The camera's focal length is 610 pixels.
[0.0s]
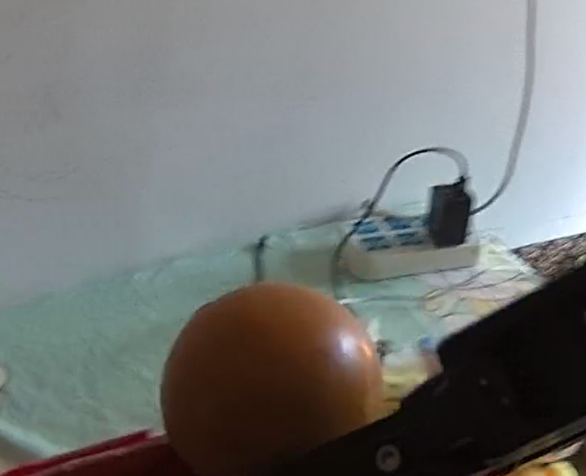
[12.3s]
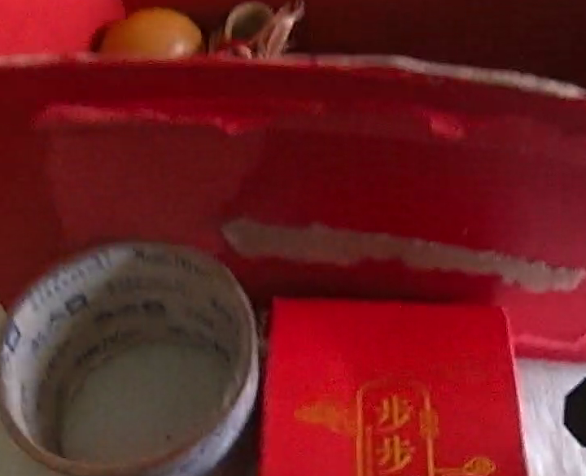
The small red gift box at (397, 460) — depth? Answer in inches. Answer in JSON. {"value_in": 6.4}
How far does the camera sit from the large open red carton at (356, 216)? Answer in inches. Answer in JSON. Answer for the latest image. {"value_in": 7.0}
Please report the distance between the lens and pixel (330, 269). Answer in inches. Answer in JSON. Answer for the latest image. {"value_in": 7.8}
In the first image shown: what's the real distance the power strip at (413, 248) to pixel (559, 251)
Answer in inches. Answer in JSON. {"value_in": 17.2}
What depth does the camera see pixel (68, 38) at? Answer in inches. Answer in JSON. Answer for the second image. {"value_in": 10.9}
